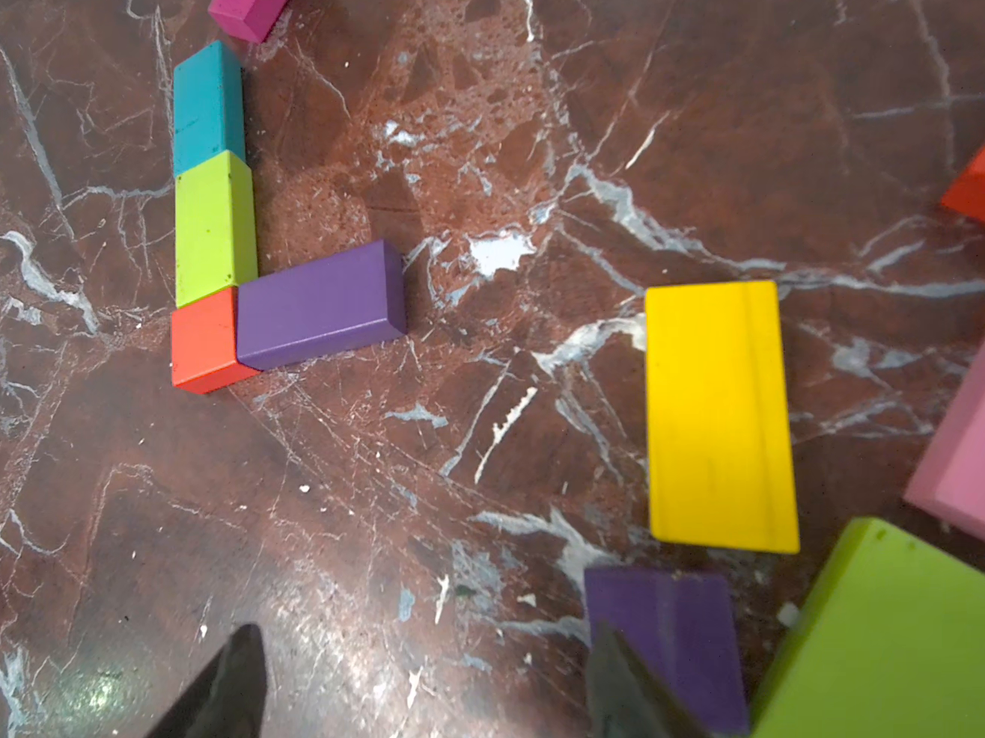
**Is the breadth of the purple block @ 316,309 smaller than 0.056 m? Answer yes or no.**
yes

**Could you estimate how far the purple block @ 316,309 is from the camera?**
about 0.172 m

